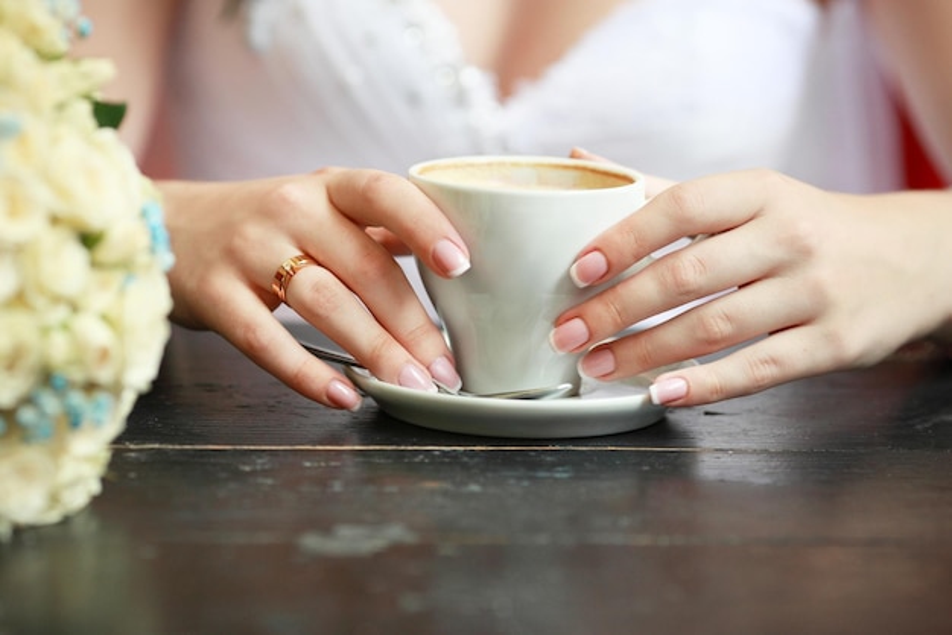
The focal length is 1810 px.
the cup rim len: 9.3 cm
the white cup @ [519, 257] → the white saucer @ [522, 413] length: 5.9 cm
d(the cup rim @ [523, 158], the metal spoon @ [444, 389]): 10.3 cm
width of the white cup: 9.3 cm
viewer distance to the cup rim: 75.1 cm
